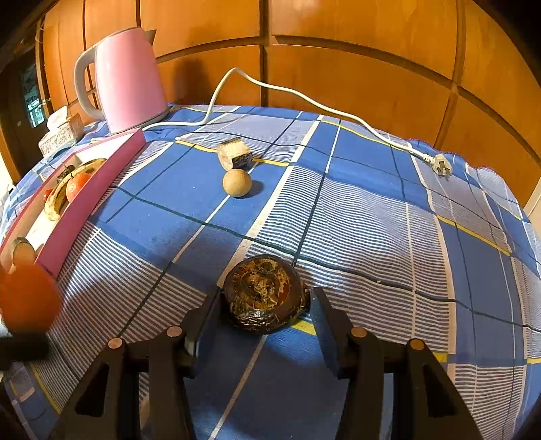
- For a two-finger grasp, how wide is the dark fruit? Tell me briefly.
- It measures about 4.1 cm.
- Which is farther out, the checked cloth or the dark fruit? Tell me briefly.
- The checked cloth lies farther out.
